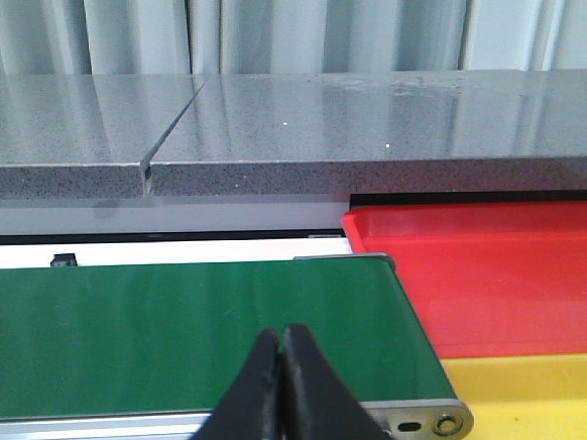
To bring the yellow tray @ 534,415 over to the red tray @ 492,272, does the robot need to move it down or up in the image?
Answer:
up
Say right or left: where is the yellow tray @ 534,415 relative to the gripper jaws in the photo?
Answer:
right
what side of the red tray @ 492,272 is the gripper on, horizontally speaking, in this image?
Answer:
left
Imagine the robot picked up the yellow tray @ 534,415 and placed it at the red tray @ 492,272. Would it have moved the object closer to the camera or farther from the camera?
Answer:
farther
